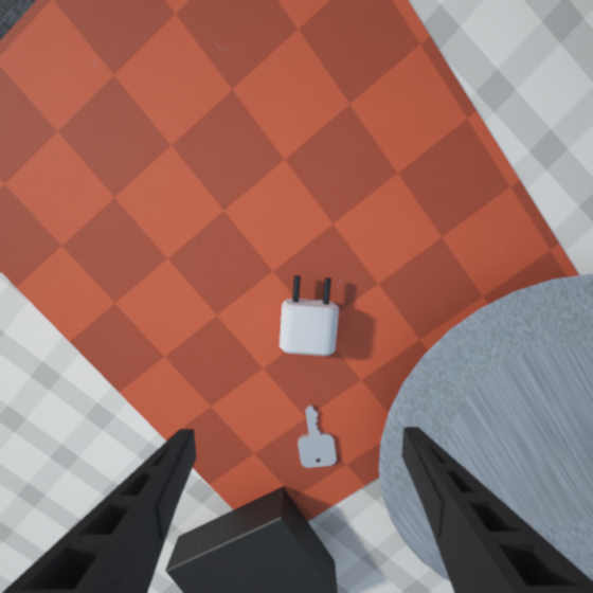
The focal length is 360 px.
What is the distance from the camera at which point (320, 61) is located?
7.93 inches

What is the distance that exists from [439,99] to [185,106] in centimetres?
14.7

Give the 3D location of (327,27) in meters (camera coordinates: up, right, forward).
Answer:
(0.149, 0.017, 0.197)

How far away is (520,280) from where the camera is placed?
8.97 inches

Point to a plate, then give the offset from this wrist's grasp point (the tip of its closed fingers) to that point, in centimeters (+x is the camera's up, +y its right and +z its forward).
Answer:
[506, 416], offset (-4.2, 14.4, 14.7)

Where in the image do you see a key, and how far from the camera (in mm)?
(316, 444), 256 mm

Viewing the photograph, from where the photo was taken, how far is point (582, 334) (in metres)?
0.227

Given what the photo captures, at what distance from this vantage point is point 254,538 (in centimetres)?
24.5

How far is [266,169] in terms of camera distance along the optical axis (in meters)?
0.216

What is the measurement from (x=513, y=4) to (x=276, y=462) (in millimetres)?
319

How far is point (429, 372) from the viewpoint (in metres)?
0.224

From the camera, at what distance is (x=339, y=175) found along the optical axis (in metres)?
0.215

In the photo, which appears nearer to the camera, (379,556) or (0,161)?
(0,161)

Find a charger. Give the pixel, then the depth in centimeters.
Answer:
[308, 323], 21.5 centimeters

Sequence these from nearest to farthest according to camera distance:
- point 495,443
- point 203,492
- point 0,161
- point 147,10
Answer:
point 147,10
point 0,161
point 495,443
point 203,492

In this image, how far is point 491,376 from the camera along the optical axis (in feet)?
0.786

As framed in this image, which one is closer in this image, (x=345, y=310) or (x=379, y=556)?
(x=345, y=310)

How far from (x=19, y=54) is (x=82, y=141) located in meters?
0.055

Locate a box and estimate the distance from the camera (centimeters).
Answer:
(254,552), 24.7 centimeters

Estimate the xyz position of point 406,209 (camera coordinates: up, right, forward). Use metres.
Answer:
(0.054, 0.067, 0.219)

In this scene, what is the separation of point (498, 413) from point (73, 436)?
1.004 ft
